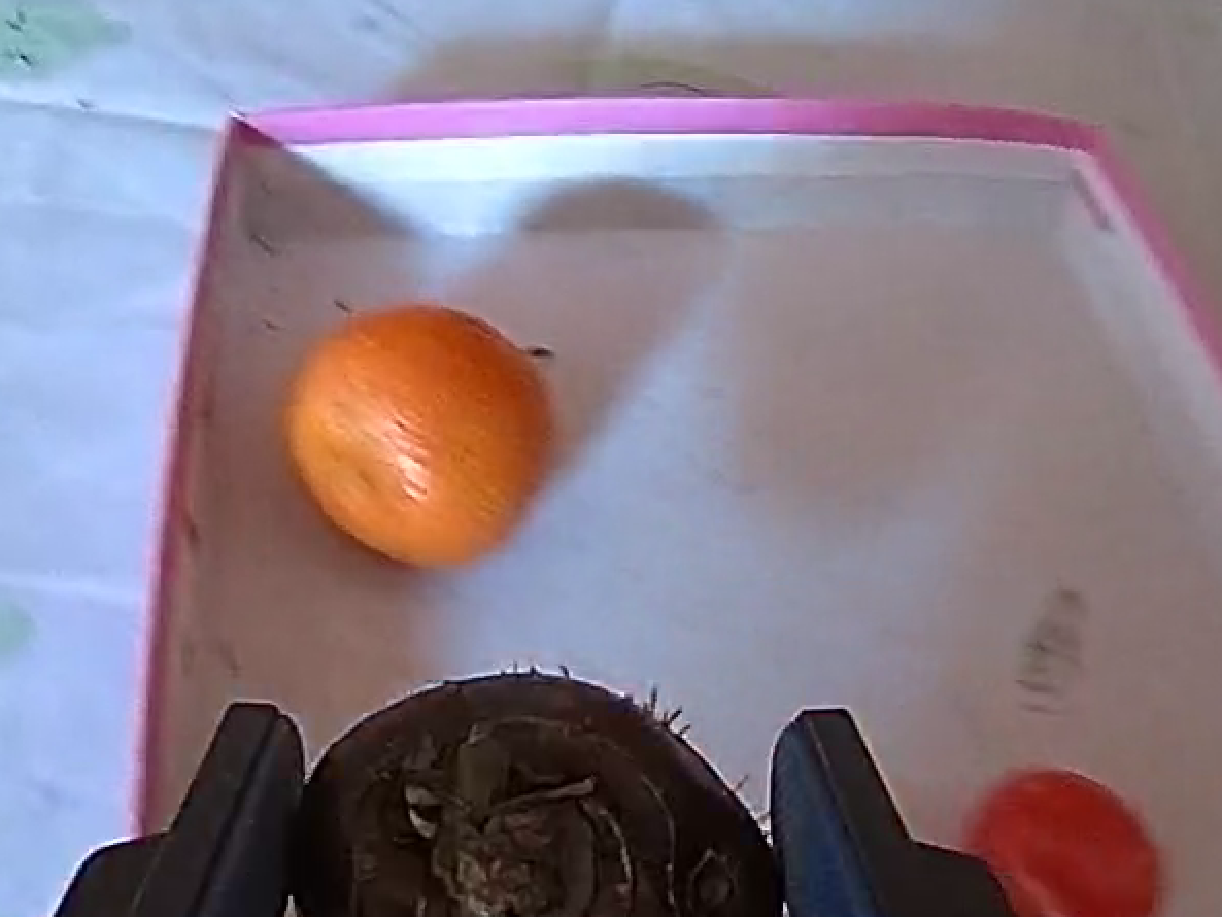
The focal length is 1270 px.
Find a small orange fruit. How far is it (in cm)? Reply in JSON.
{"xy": [421, 421], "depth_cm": 18.3}
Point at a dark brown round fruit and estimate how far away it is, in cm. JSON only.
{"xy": [536, 905], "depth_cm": 10.6}
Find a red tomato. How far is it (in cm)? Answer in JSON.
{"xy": [1074, 858], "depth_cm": 15.4}
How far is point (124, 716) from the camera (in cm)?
19.0
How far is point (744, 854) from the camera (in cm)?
11.0
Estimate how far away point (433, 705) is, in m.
0.116
